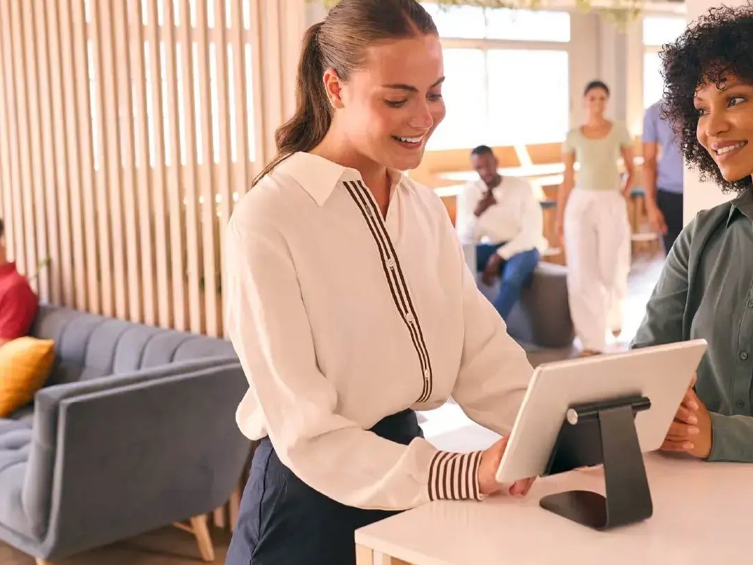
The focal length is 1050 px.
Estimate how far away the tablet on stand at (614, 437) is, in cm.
147.3
